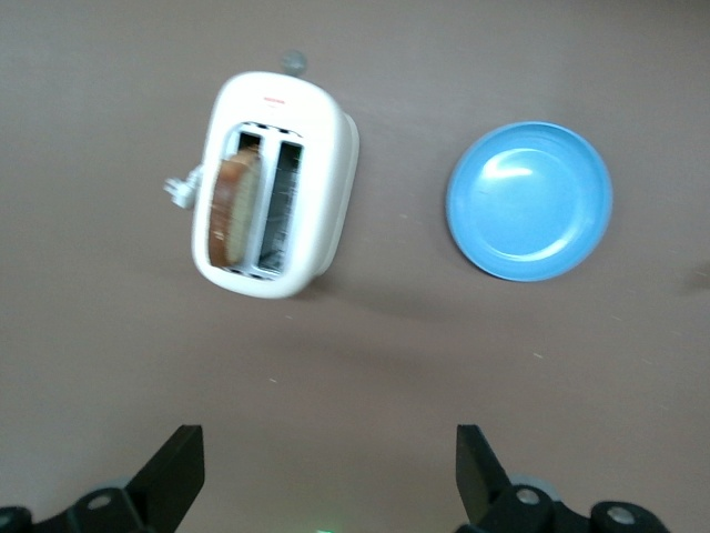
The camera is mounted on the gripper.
Query: tcp to the toaster at (322, 144) along the approach axis, how far
Result: 26.0 centimetres
Query: side-to-side offset of the toaster at (322, 144) from fingertips
Result: Left: 2.5 centimetres
Query: on the wrist cam picture how far up or down is the toaster at (322, 144) from where the fingers aim
Result: Up: 16.1 centimetres
